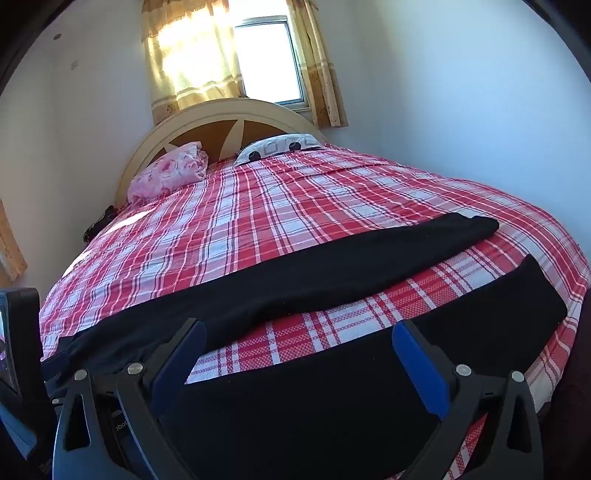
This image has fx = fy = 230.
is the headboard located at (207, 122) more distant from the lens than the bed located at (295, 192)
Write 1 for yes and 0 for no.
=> 1
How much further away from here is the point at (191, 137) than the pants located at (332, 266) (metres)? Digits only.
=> 1.08
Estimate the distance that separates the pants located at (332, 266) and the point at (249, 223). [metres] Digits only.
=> 0.26
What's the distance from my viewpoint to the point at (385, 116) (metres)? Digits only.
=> 1.65
